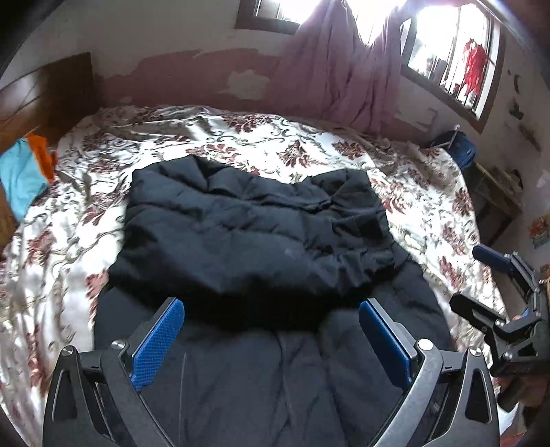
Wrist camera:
Can you measure the spot at pixel (x=370, y=98) to the spot at pixel (x=162, y=314)? In metres, please. -> 1.178 m
With the spot at pixel (x=136, y=348) as zero, what's the depth of the spot at pixel (x=195, y=67)? In metres, please. -> 0.679 m
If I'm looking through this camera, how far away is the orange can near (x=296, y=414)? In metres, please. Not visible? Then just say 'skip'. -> skip
From where this photo was taken, how far away is the floral bedspread near (x=344, y=151)? In metres, please. Not visible? Then just say 'skip'. -> 0.759 m
